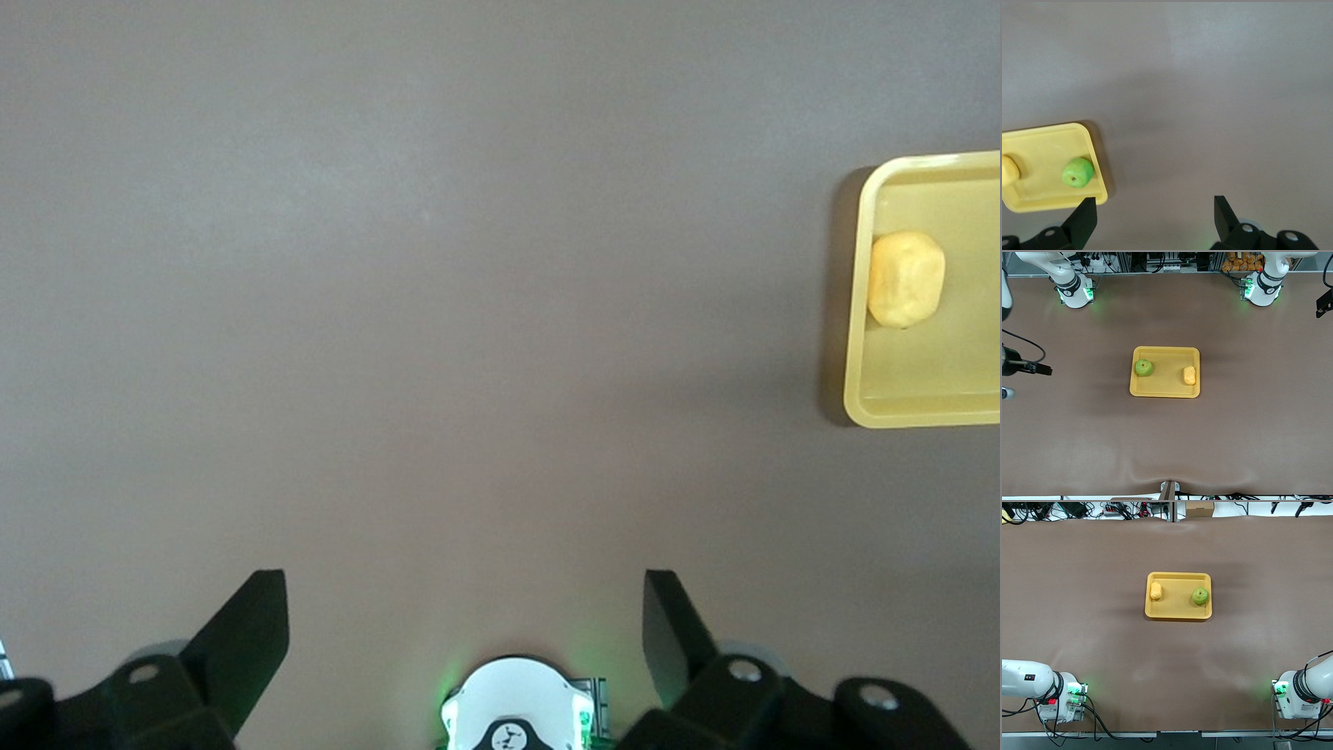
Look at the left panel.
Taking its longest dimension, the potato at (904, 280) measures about 89 millimeters.
